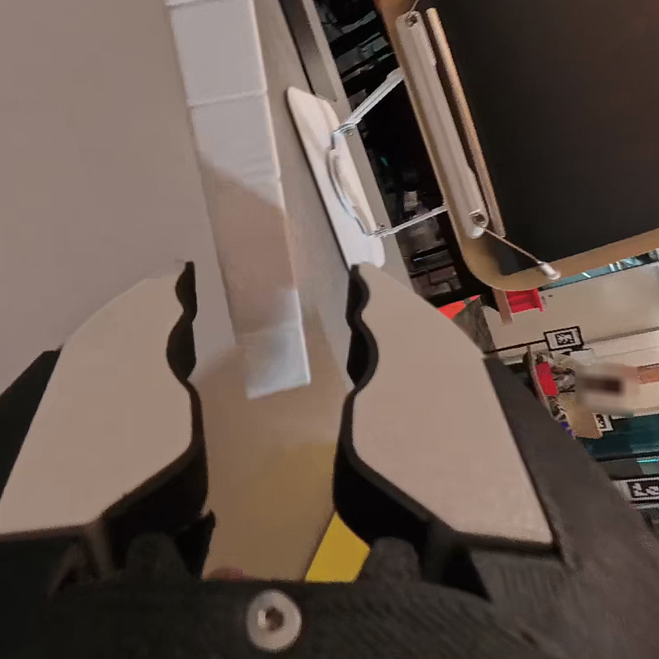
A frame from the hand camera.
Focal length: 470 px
Which one is farther, camera-wise: the spot at (405, 183) or the spot at (572, 477)?

the spot at (405, 183)

Which one is farther, camera-wise: the spot at (463, 556) or the spot at (439, 280)?

the spot at (439, 280)

Which one is farther, camera-wise: the spot at (121, 197) or the spot at (149, 307)?

the spot at (121, 197)

500 mm — is the spot at (88, 248) closer than that to the camera?

yes

